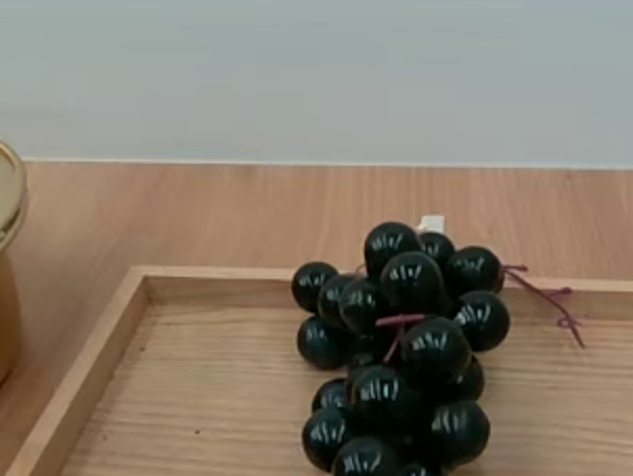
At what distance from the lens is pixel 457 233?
41.8 cm

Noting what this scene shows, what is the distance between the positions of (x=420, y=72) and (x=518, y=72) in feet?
0.178

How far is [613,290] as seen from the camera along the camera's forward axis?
326 mm

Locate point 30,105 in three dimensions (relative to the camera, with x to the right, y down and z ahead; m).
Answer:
(-0.167, -0.077, 0.504)

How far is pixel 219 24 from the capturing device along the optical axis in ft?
1.506

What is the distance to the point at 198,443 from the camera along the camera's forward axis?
11.46 inches

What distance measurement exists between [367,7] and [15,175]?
8.06 inches

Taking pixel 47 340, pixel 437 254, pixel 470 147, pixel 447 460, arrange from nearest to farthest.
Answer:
pixel 447 460
pixel 437 254
pixel 47 340
pixel 470 147

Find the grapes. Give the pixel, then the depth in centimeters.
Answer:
[401,382], 24.2 centimeters

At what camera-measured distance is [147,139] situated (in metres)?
0.504

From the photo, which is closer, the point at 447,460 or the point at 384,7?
the point at 447,460

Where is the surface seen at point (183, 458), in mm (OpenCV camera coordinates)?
(-46, 77, 286)

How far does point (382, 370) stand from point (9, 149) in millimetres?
196

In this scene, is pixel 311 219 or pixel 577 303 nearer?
pixel 577 303

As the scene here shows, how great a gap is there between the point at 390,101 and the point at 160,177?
0.143 metres

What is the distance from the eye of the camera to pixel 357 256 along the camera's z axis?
1.329 feet

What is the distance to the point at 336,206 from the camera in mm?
451

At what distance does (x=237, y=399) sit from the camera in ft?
1.016
